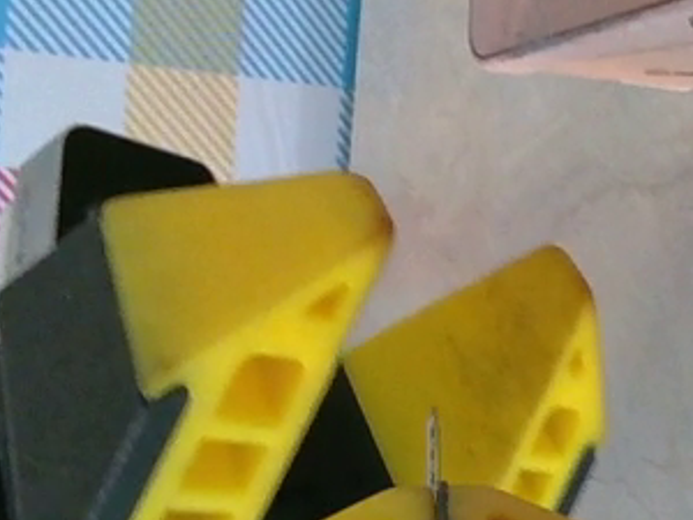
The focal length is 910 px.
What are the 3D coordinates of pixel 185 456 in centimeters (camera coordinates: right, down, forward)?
(-2.0, 2.5, 12.1)

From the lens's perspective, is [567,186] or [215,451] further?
[567,186]

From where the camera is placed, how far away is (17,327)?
0.470 feet

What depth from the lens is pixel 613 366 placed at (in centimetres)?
36.9

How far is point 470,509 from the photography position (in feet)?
0.278

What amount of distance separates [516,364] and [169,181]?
0.326ft

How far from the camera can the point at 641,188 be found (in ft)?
1.162

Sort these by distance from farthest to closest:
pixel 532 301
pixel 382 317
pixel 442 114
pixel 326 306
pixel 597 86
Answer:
pixel 382 317 → pixel 442 114 → pixel 597 86 → pixel 532 301 → pixel 326 306

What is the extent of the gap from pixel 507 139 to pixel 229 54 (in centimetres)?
35.0

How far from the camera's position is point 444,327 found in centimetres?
17.9

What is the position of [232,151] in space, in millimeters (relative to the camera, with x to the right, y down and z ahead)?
(-92, -90, 752)

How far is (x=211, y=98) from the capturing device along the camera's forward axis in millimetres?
742

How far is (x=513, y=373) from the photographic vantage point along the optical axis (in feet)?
0.532

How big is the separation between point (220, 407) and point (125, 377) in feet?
0.043

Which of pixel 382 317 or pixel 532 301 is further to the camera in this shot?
pixel 382 317

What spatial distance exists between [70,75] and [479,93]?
1.173ft

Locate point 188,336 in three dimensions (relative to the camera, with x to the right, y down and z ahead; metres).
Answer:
(-0.020, 0.009, 0.117)

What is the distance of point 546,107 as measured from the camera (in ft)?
1.396

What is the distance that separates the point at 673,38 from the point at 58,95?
566 millimetres

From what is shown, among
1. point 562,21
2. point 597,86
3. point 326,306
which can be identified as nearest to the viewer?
point 326,306

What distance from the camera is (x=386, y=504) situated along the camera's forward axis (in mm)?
87

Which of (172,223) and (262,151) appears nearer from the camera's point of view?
(172,223)
